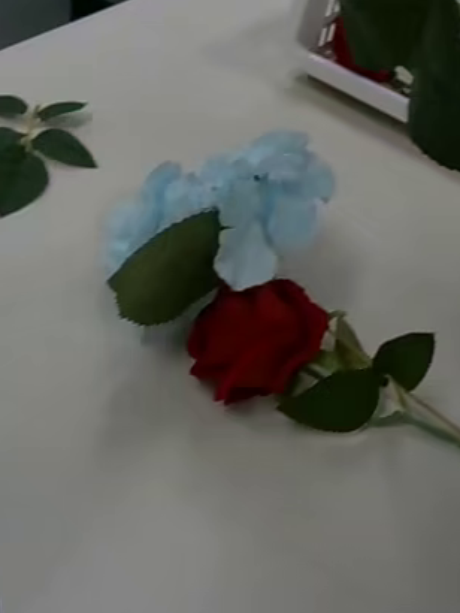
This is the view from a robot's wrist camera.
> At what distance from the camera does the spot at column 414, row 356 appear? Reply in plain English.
I'd estimate 34.4 centimetres.
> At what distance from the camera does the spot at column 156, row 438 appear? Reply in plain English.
I'd estimate 33.9 centimetres.
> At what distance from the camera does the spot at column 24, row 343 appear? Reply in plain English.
I'd estimate 36.2 centimetres.
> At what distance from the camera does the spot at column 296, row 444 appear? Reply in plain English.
I'd estimate 35.5 centimetres.
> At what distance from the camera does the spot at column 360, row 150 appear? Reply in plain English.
I'd estimate 60.5 centimetres.
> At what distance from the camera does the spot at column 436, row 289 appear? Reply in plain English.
I'd estimate 47.8 centimetres.
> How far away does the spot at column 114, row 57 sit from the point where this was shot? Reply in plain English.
It's about 62.3 centimetres away.
